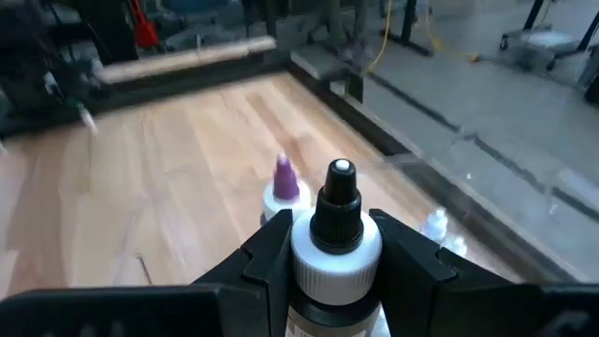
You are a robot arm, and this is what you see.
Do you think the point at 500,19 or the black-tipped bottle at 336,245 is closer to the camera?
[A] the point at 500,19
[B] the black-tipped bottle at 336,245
[B]
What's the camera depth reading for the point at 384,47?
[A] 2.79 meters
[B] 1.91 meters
[A]
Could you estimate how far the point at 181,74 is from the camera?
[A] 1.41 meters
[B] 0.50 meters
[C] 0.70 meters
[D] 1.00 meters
[B]
